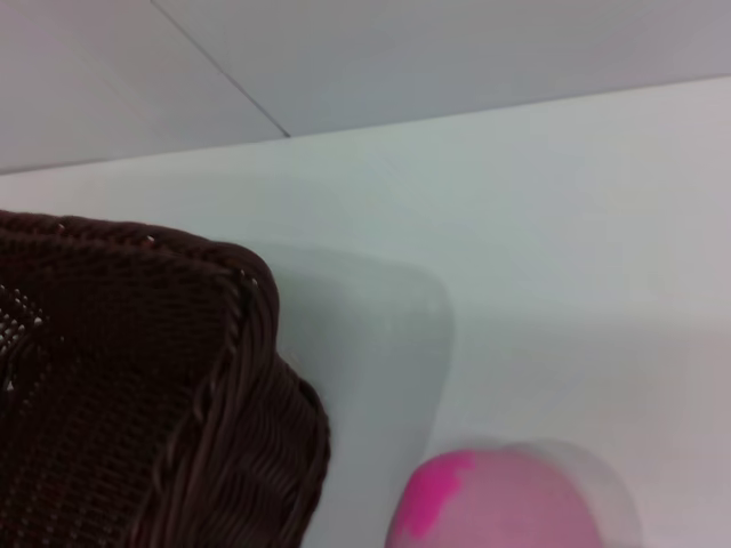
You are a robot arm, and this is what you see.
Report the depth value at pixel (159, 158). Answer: 48.6 cm
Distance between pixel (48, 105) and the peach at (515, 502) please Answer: 40.7 cm
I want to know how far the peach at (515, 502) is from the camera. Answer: 21.1 cm
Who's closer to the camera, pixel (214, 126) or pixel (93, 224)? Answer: pixel (93, 224)
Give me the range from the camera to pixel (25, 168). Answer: 57.8 cm
